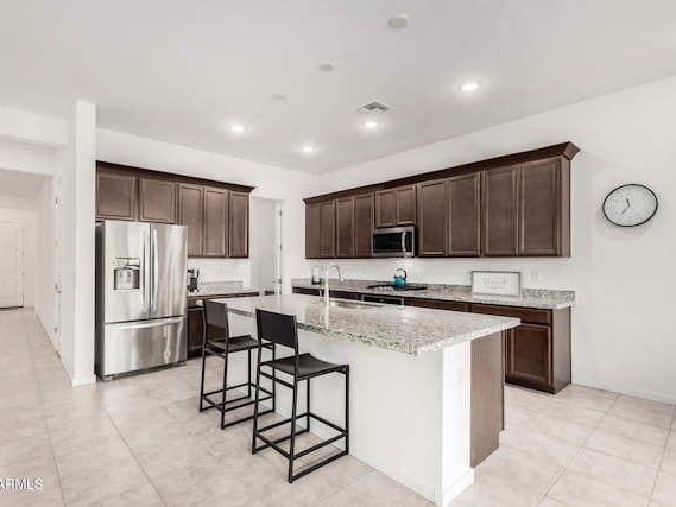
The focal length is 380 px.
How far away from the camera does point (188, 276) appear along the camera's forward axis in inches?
208

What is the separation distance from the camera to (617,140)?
3.64m

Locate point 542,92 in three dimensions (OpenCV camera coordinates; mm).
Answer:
(1951, -1544, 3614)

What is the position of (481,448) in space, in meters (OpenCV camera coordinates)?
(0.90, 1.22, 2.38)

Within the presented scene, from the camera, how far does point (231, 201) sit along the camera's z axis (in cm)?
552

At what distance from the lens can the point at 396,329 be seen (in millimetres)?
2101

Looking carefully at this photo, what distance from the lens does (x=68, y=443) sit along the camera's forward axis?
2663 millimetres

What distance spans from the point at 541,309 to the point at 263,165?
15.3 feet

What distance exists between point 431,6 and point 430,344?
2083 millimetres

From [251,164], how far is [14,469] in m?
4.79

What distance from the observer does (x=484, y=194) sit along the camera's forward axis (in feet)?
14.0

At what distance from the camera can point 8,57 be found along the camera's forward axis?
3.02 metres

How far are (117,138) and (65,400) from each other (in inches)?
122

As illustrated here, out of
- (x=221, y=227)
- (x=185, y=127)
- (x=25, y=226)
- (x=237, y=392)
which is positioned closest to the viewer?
(x=237, y=392)

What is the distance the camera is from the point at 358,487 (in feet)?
7.02

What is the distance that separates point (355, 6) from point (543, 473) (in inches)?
122

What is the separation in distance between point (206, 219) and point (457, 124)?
350 cm

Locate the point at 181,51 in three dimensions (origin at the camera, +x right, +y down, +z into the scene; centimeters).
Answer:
(-121, -156, 292)

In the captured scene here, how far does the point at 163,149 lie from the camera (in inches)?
204

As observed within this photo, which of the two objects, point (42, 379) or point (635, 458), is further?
point (42, 379)

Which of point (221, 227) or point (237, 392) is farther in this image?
point (221, 227)

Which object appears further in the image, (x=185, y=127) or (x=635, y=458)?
(x=185, y=127)

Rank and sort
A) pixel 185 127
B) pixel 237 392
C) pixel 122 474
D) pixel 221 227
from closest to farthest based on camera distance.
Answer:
1. pixel 122 474
2. pixel 237 392
3. pixel 185 127
4. pixel 221 227
